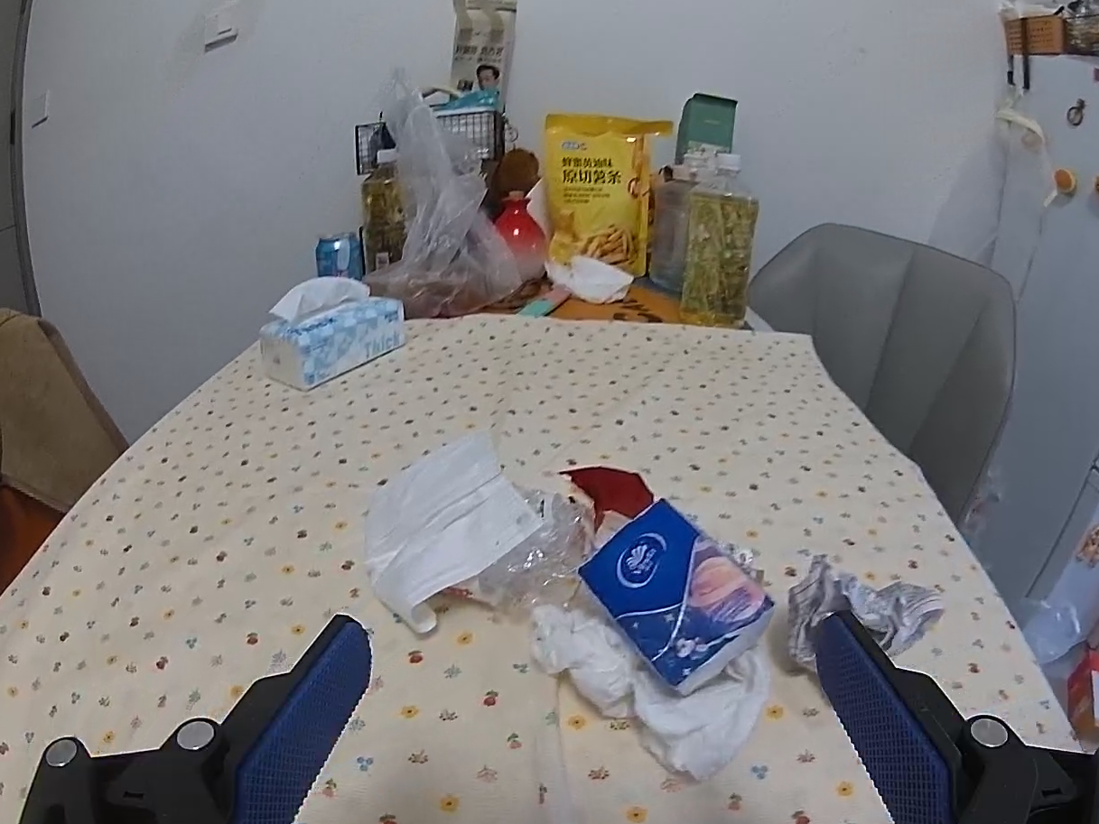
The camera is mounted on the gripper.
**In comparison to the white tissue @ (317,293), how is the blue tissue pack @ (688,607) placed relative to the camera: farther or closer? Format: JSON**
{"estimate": "closer"}

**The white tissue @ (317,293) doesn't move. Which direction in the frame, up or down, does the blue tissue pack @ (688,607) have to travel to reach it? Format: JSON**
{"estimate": "up"}

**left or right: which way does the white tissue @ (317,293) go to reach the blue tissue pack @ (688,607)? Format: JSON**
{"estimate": "right"}

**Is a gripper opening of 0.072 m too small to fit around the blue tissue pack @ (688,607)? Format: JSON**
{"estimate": false}

